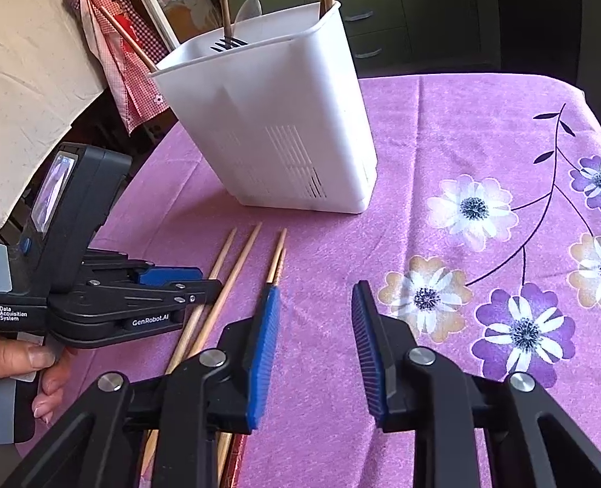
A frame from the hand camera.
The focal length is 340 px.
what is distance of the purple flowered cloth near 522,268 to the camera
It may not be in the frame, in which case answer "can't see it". approx. 0.194 m
